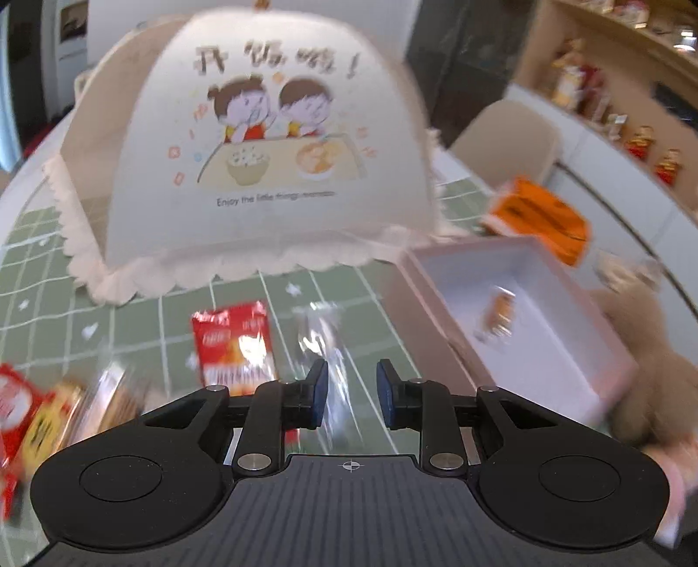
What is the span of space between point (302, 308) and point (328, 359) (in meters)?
0.054

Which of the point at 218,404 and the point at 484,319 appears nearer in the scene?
the point at 218,404

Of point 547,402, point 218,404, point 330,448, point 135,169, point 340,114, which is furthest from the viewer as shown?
point 340,114

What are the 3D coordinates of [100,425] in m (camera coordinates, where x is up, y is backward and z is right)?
(-0.087, -0.150, -0.160)

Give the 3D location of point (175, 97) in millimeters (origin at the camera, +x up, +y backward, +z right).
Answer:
(176, -230, -160)

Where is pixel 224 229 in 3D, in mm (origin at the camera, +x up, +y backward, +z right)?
(56, -287, -118)

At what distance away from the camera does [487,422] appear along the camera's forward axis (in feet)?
0.257

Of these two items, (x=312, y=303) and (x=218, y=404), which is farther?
(x=312, y=303)

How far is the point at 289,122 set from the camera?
11.10 inches

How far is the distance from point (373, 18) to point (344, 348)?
191.7 cm

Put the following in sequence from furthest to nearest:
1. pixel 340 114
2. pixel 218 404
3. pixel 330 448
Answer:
pixel 340 114 > pixel 330 448 > pixel 218 404

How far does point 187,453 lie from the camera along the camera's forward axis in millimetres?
58

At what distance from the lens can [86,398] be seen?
0.515 ft

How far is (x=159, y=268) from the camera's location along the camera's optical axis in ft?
0.876

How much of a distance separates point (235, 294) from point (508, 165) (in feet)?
3.669

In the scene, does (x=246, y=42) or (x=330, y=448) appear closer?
(x=330, y=448)

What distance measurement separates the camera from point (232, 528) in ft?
0.134

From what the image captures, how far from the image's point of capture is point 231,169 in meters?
0.274

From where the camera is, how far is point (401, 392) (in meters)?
0.104

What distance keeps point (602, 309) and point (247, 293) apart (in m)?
0.381

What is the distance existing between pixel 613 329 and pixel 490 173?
3.296ft

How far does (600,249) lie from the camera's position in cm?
86.3

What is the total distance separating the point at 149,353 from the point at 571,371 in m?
0.412
